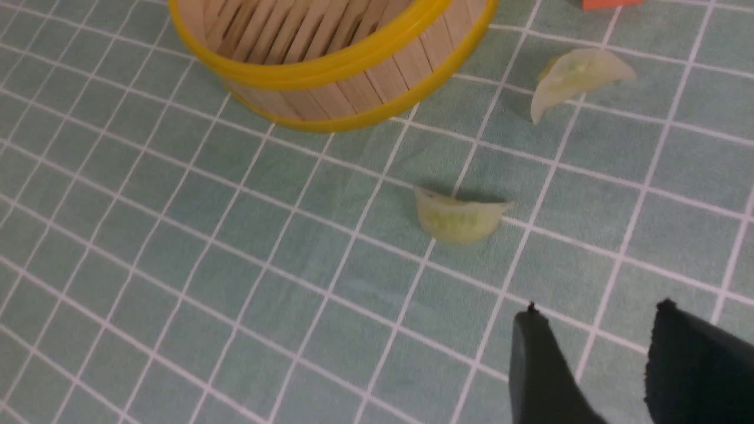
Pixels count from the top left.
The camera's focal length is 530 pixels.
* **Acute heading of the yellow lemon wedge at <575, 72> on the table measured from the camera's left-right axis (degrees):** 18
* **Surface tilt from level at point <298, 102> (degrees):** 90
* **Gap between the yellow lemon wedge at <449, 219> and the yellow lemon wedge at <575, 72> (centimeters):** 5.8
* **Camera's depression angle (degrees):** 61
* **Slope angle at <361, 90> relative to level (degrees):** 89
